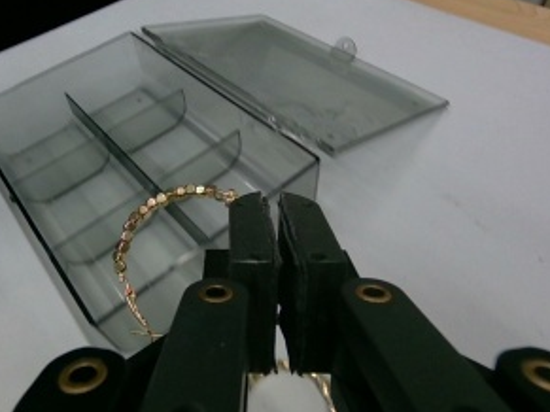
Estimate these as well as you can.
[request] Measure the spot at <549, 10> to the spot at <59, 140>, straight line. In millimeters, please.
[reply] 430 millimeters
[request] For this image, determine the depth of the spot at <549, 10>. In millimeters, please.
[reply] 387 millimeters
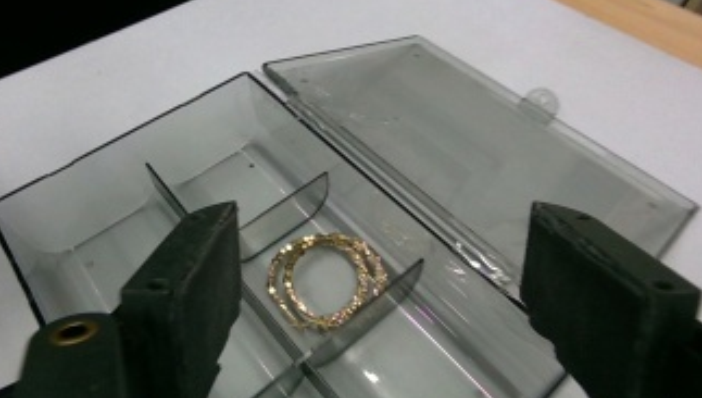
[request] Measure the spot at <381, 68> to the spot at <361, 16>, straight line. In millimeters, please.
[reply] 61 millimeters
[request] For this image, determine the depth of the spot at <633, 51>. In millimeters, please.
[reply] 299 millimeters
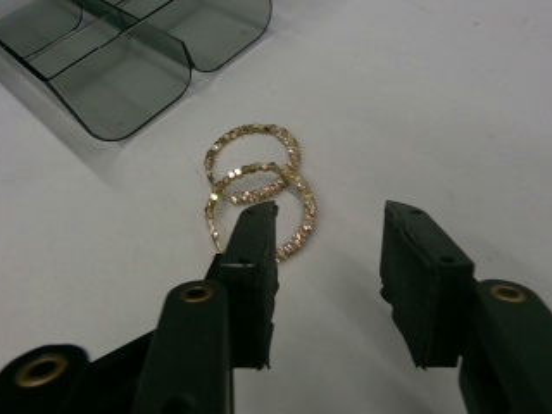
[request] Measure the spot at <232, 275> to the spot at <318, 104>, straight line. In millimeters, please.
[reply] 127 millimeters
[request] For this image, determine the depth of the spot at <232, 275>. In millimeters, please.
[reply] 72 millimeters
